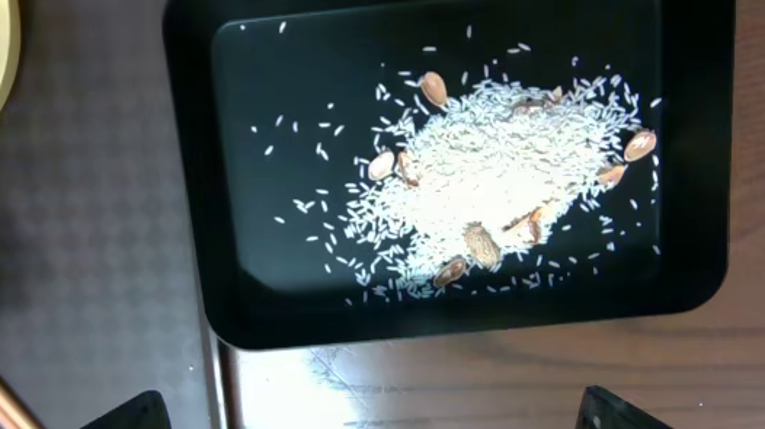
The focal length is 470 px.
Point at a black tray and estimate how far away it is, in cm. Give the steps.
Pixel: (256, 73)
Edges: (185, 173), (729, 173)
Size in pixels = 729 - 185 = 544 px
Real size ≈ 27.7 cm
Distance = focal length · real size / size in pixels = 470 · 27.7 / 544 = 23.9 cm
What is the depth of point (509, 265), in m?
0.279
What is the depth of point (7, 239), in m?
0.279
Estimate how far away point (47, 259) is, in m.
0.281
